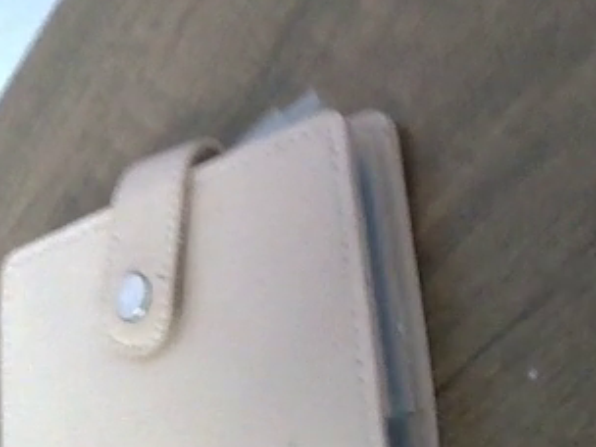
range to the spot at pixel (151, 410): 0.16m
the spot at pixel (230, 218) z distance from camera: 0.15m
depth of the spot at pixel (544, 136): 0.13m
